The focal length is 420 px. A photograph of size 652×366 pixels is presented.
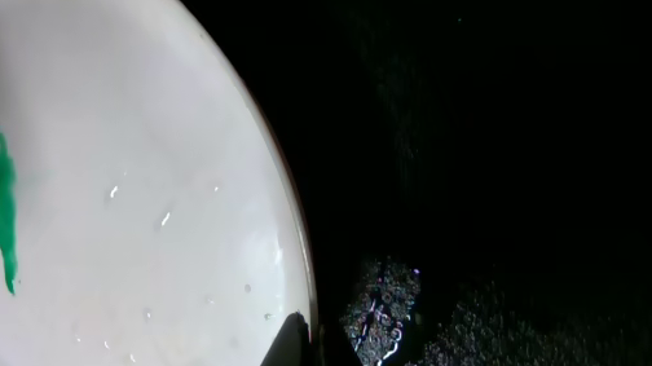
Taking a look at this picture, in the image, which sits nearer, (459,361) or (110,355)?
(459,361)

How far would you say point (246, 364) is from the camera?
0.413 feet

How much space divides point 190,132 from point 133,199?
0.100ft

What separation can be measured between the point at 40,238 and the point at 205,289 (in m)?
0.068

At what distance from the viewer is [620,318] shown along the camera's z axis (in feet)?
0.338

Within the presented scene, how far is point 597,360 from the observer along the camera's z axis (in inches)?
4.16

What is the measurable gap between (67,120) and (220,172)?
0.186 feet

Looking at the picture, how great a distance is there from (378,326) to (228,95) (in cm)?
7.7

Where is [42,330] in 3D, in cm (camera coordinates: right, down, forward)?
(-10.8, 5.6, 15.1)

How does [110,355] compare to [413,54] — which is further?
[110,355]

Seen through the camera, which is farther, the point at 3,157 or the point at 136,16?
the point at 3,157

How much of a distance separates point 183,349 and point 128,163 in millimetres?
62

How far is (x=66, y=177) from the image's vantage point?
134 millimetres

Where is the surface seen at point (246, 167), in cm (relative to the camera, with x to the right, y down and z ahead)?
(-2.2, -0.4, 11.4)

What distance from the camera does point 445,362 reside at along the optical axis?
11.6cm

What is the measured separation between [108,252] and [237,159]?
0.059 meters

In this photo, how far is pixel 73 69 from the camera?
4.92 inches

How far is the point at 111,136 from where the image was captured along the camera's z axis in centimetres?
12.5

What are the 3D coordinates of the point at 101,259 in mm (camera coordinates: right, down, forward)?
(-75, 26, 135)

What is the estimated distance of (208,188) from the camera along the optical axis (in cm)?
11.9

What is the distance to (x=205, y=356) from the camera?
13.0 centimetres
